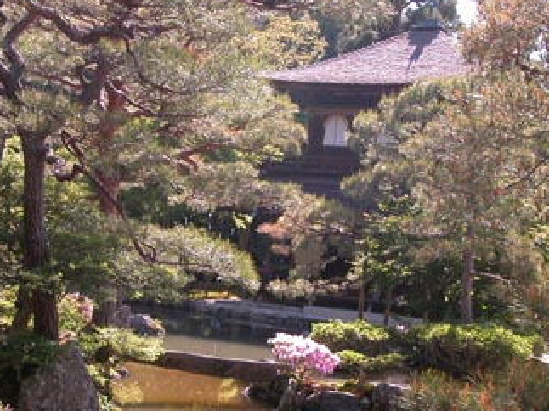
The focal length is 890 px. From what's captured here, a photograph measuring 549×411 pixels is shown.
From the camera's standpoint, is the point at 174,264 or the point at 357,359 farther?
the point at 357,359

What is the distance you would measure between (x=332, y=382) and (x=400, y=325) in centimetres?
439

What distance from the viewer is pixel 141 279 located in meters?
8.50

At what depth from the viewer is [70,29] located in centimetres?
640

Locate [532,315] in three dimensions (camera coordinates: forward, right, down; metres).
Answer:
(2.97, 0.82, 0.36)

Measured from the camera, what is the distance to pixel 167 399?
10.5 m

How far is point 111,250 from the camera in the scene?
27.7 feet

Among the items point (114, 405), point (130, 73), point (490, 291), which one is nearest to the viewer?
point (130, 73)

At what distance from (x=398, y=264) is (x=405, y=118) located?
2.56 meters

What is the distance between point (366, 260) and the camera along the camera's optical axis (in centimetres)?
1436

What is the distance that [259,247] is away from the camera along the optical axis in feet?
63.0

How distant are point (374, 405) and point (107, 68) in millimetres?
4637

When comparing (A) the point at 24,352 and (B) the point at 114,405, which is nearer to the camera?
(A) the point at 24,352

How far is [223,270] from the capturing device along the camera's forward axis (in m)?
8.97

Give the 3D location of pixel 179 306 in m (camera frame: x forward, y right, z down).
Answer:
(18.85, -2.03, 2.16)

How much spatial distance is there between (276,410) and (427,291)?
175 inches

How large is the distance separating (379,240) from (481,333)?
3.65m

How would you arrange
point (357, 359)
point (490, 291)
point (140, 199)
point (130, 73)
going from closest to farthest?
point (130, 73) → point (357, 359) → point (490, 291) → point (140, 199)

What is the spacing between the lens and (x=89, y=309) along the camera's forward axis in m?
10.5

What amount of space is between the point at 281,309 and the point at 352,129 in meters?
3.90

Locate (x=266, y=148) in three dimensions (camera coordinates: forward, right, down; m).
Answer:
(11.87, -0.12, -0.74)

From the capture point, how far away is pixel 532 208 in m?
5.07

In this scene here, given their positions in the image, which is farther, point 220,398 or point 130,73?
point 220,398
